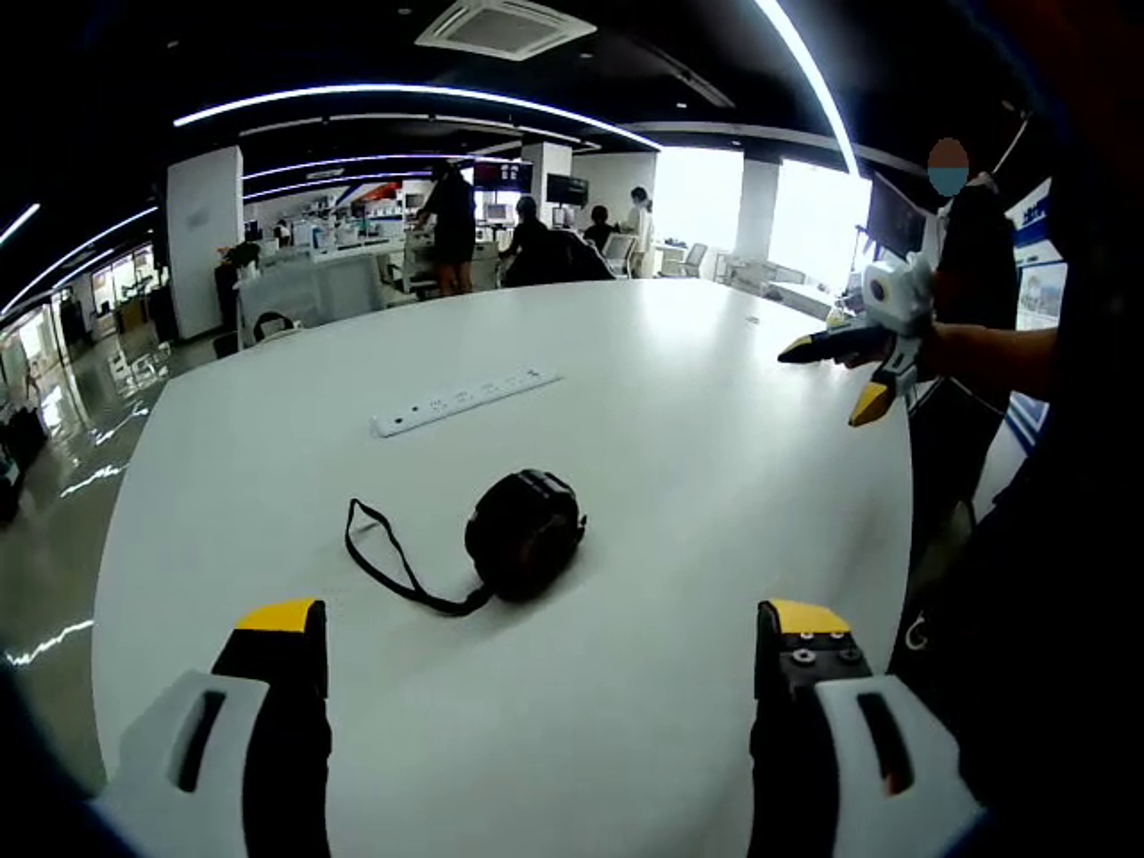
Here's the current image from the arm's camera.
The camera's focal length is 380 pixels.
To fit around the tape, the fingers should spread 3.6 in.
From the viewpoint of this photo, the tape is 9.4 in away.
